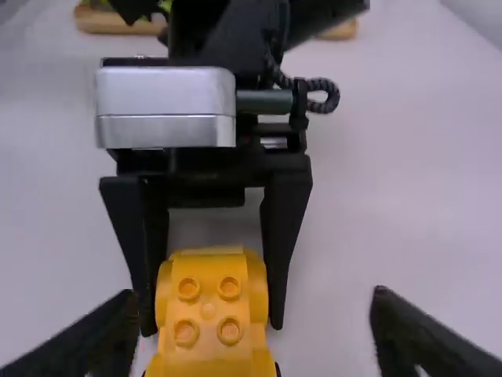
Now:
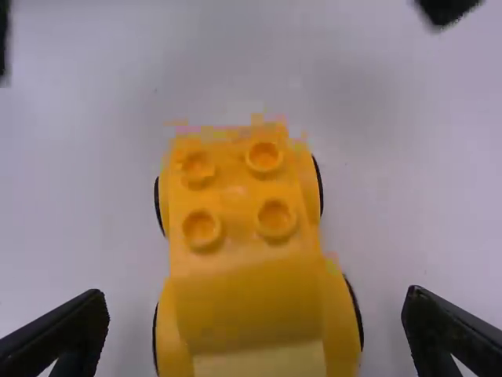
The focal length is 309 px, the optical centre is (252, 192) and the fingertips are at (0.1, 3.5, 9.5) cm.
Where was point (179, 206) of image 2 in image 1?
[173, 313]
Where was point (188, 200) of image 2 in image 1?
[179, 310]
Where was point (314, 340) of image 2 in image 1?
out of view
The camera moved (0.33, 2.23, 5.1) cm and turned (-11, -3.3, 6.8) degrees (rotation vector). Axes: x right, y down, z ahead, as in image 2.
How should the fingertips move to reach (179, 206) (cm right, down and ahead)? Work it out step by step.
Same point in image 1: (173, 313)
Lens distortion: small
Without the rotation = (173, 313) rotated by (11, 3.3, -6.8) degrees = (206, 255)
Parallax in y = 255 − 206 = 49 px
Pixels from centre = 255 − 192 = 63 px
Depth = (focal length × move down − pixels from centre × move ahead) ÷ parallax = (309 × 2.23 − 63 × 5.1) ÷ 49 = (689.07 − 321.3) ÷ 49 = 367.77 ÷ 49 = 7.5 cm
Right of the camera = (x − centre x) × depth ÷ focal length = (179 − 252) × 7.5 ÷ 309 = -1.8 cm
Down from the camera = (y − centre y) × depth ÷ focal length = (206 − 192) × 7.5 ÷ 309 = 0.3 cm
From the fingertips = (right, down, depth) − fingertips = (-1.8, 0.3, 7.5) − (0.1, 3.5, 9.5) = (-1.9, -3.2, -2.0) cm
Between the fingers? no
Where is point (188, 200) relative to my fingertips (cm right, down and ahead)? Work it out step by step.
Same point in image 1: (179, 310)
Lens distortion: small
Without the rotation = (179, 310) rotated by (11, 3.3, -6.8) degrees = (211, 251)
Parallax in y = 251 − 200 = 51 px
Pixels from centre = 251 − 192 = 59 px
Depth = (focal length × move down − pixels from centre × move ahead) ÷ parallax = (309 × 2.23 − 59 × 5.1) ÷ 51 = (689.07 − 300.9) ÷ 51 = 388.17 ÷ 51 = 7.6 cm
Right of the camera = (x − centre x) × depth ÷ focal length = (188 − 252) × 7.6 ÷ 309 = -1.6 cm
Down from the camera = (y − centre y) × depth ÷ focal length = (200 − 192) × 7.6 ÷ 309 = 0.2 cm
From the fingertips = (right, down, depth) − fingertips = (-1.6, 0.2, 7.6) − (0.1, 3.5, 9.5) = (-1.7, -3.3, -1.9) cm
Between the fingers? no
